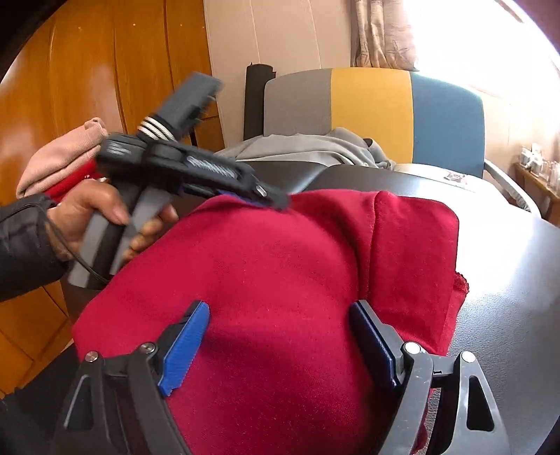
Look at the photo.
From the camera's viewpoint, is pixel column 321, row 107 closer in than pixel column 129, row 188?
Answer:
No.
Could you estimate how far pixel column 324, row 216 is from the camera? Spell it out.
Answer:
Sixteen centimetres.
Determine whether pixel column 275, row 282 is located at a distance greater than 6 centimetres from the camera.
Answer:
Yes.
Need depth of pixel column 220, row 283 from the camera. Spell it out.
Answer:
Twelve centimetres.
